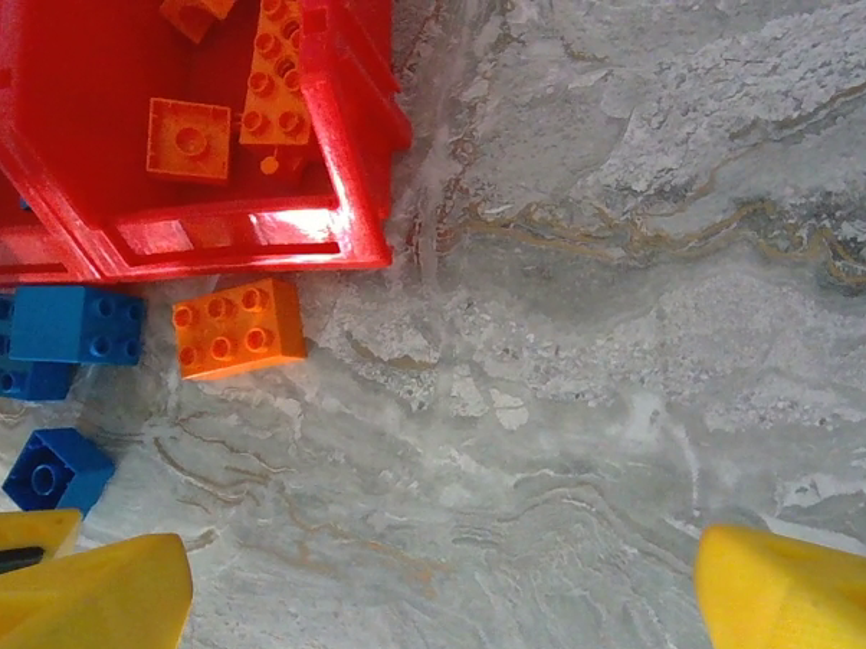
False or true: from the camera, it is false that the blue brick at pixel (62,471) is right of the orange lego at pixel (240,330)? true
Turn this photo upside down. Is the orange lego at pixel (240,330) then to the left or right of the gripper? right
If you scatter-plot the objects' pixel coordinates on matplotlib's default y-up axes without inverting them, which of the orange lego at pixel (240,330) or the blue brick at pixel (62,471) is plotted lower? the orange lego
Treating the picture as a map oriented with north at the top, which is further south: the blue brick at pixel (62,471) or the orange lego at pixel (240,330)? the blue brick
